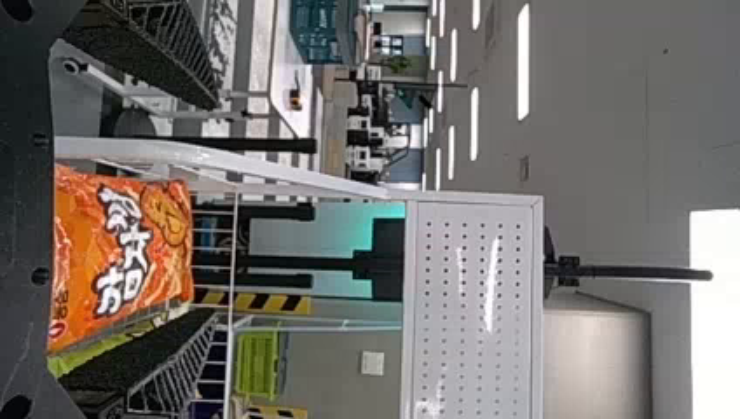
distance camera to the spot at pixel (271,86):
148 centimetres
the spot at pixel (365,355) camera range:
217 centimetres
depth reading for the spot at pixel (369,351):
217 centimetres
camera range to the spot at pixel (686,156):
189 centimetres
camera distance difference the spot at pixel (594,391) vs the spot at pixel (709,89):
29 centimetres
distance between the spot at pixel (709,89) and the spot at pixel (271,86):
202 centimetres
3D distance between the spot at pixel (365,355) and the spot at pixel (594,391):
128 centimetres
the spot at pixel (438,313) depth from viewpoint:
52 centimetres
